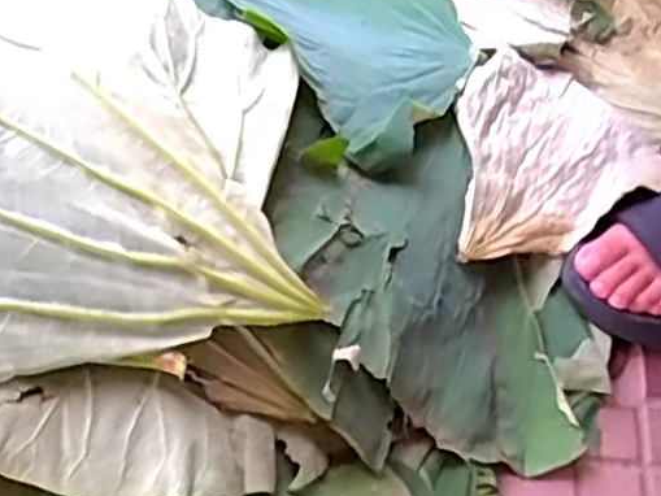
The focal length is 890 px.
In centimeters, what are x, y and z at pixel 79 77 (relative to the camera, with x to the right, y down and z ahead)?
(-13.8, -9.4, 49.8)

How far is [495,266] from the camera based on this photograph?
0.67 meters

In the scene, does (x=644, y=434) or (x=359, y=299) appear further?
(x=644, y=434)

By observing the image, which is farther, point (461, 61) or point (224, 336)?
point (461, 61)

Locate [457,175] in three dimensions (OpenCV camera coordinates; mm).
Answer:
(99, -56, 695)

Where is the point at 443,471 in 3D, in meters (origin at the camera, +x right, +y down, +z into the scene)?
(0.078, 0.154, 0.616)

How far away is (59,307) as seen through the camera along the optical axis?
0.45m

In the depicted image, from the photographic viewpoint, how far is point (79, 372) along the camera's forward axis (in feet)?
1.50

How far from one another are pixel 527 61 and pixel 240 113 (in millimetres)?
330

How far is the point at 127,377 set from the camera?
1.541 ft

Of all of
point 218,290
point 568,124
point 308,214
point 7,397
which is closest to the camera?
point 7,397

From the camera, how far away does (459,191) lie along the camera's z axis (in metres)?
0.69

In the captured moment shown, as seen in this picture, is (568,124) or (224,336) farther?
(568,124)

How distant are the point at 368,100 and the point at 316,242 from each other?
15.4cm

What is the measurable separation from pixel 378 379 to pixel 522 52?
0.36m

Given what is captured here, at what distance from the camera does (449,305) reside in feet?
2.10

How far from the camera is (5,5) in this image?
20.11 inches

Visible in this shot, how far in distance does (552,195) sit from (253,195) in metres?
0.30

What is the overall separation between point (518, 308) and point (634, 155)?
0.17 m

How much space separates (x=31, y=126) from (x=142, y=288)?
102 mm

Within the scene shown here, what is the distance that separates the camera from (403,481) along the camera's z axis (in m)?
0.60

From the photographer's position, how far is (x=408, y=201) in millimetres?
643

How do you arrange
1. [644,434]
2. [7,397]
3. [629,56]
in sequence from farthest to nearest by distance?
[629,56]
[644,434]
[7,397]
